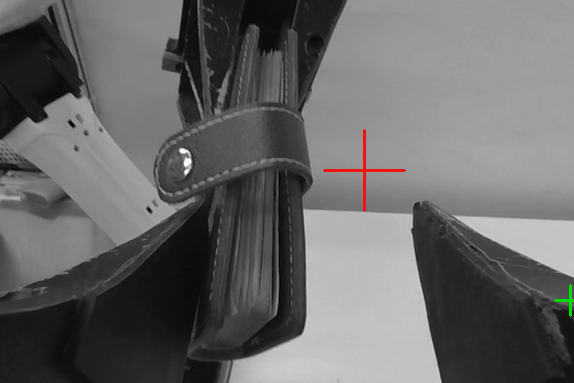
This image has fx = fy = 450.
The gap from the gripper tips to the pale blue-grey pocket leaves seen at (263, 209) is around 3 cm.
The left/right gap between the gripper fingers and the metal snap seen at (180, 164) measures 4 cm to the left.
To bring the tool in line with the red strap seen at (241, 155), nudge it left.
